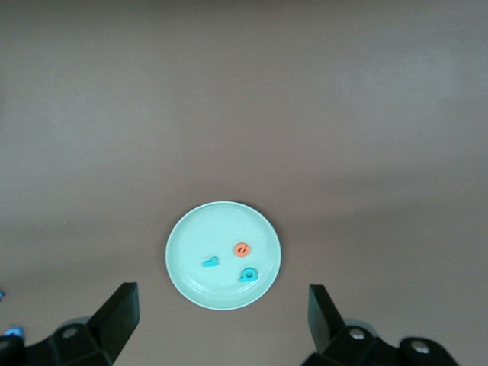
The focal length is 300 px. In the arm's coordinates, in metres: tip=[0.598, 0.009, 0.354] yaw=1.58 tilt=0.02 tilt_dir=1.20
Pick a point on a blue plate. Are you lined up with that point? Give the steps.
Blue plate: pixel (223, 248)
Going straight down, the gripper lands at: (234, 193)
Error right in the image ≈ -0.021 m
Error up in the image ≈ -0.097 m
Image right, in the arm's axes = (cos(yaw), sin(yaw)) = (cos(1.58), sin(1.58)) = (-0.009, 1.000)
Image up, in the arm's axes = (-sin(yaw), cos(yaw)) = (-1.000, -0.009)
Move = error right × image right + error up × image up = -0.021 × (-0.009, 1.000) + (-0.097) × (-1.000, -0.009) = (0.097, -0.020) m
New position = tip + move = (0.598, 0.009) + (0.097, -0.020) = (0.695, -0.011) m
Distance to move = √(0.097² + (-0.020)²) = 0.099 m
Lined up (within 0.02 m)? 0.099 ≥ 0.02, so no
